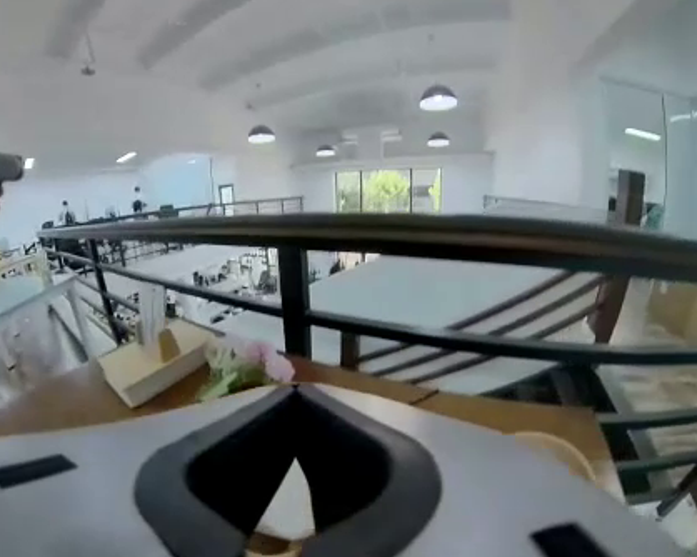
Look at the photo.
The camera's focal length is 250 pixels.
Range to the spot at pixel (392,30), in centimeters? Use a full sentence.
From the lens, the spot at pixel (392,30) is about 245.8 cm away.

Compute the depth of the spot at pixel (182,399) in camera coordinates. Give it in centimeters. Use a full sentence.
From where the picture was taken, the spot at pixel (182,399) is about 37.1 cm away.

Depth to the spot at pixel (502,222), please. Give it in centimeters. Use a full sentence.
In this image, the depth of the spot at pixel (502,222) is roughly 37.5 cm.

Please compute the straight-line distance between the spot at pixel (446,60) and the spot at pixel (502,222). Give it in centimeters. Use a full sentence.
The spot at pixel (446,60) and the spot at pixel (502,222) are 442.0 cm apart.

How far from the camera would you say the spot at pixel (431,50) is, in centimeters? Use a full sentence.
The distance between the lens and the spot at pixel (431,50) is 286.7 cm.

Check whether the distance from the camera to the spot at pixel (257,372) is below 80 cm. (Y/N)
Y

